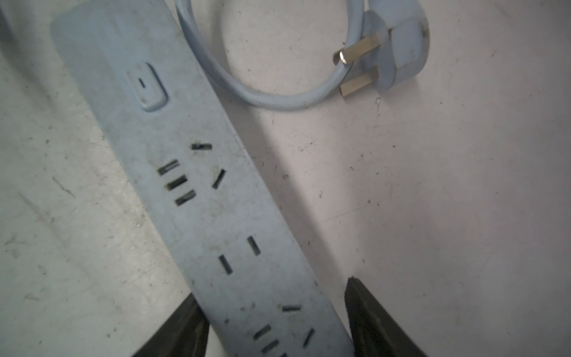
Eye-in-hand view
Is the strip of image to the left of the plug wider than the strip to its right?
Yes.
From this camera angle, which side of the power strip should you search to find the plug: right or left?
Right.
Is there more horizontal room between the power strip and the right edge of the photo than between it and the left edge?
Yes.
